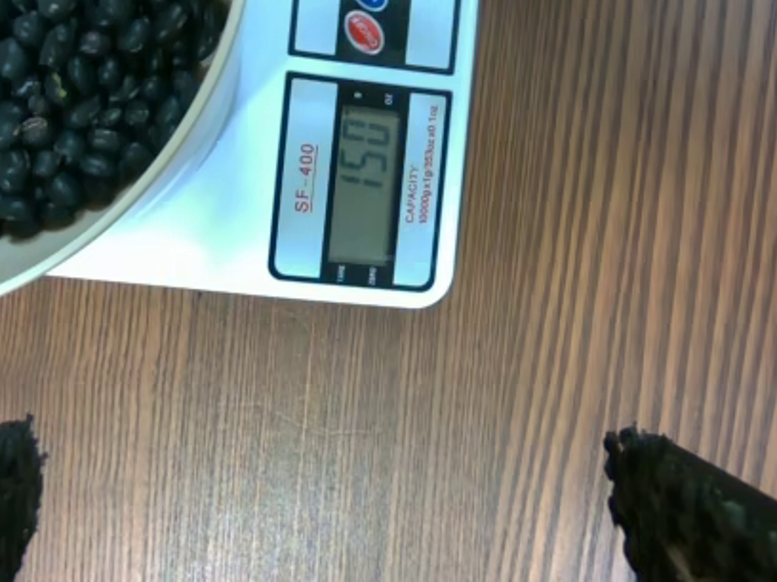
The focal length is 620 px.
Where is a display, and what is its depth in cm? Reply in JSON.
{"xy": [362, 208], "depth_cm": 20.4}
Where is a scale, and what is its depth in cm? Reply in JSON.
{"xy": [311, 213], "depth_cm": 20.2}
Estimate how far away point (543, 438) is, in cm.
22.1
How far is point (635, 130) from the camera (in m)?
0.218
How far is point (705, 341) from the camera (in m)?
0.219
